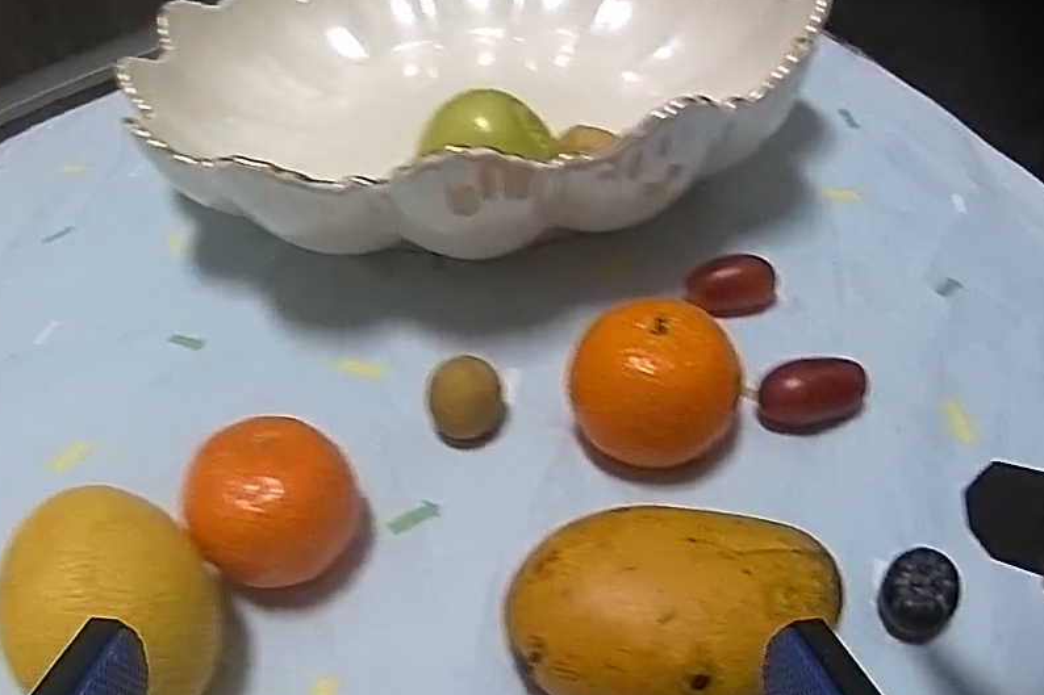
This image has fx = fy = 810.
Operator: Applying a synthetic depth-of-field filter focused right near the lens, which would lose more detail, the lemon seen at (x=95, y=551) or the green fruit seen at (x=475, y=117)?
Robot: The green fruit
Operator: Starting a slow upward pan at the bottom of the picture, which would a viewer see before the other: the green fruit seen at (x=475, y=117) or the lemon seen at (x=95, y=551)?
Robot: The lemon
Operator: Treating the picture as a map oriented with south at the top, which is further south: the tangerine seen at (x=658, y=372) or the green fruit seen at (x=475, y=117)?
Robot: The green fruit
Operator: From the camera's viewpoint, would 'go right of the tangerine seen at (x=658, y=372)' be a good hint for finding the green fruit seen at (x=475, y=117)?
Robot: No
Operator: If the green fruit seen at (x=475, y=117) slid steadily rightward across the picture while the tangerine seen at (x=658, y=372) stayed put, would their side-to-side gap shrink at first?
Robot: Yes
